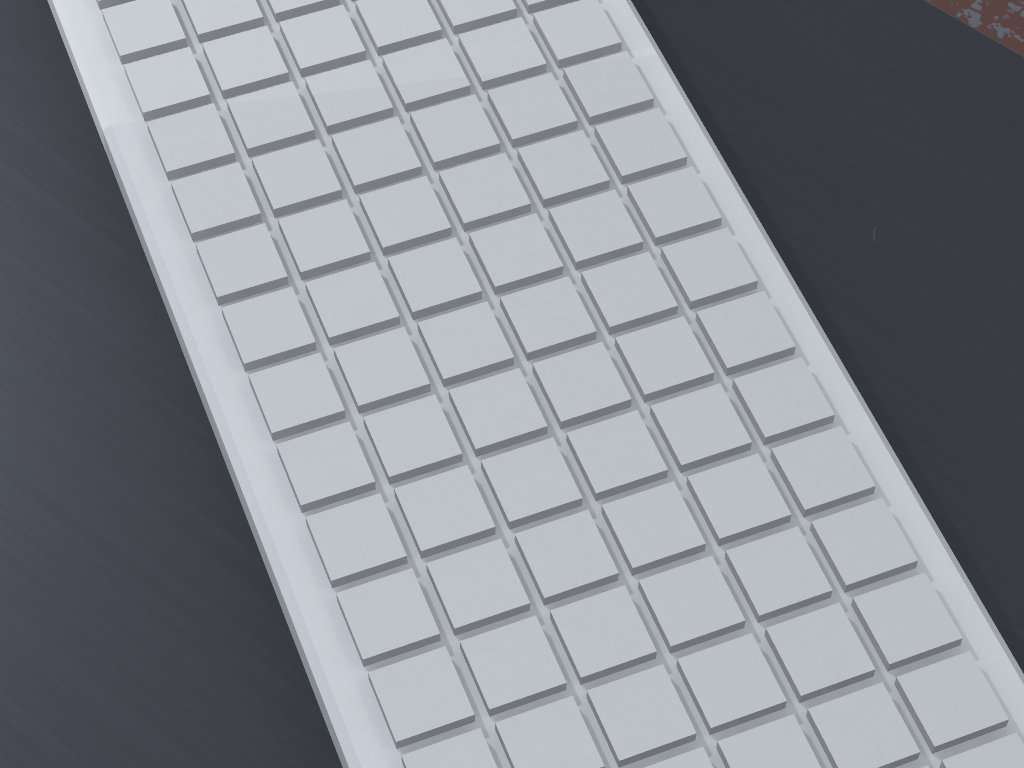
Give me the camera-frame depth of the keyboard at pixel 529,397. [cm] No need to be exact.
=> Approximately 49 centimeters.
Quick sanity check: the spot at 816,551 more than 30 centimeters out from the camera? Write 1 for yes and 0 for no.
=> 1
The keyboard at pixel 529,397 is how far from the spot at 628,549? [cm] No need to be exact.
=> Around 4 centimeters.
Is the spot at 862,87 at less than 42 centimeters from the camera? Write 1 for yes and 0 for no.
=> 0
